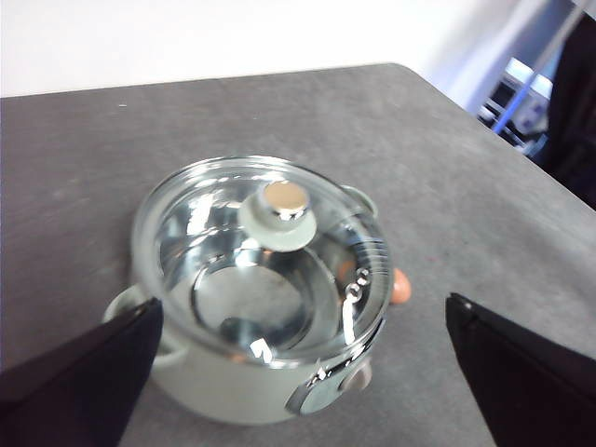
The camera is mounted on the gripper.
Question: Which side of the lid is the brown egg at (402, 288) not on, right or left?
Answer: left

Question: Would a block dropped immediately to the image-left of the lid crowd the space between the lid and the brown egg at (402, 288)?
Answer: no

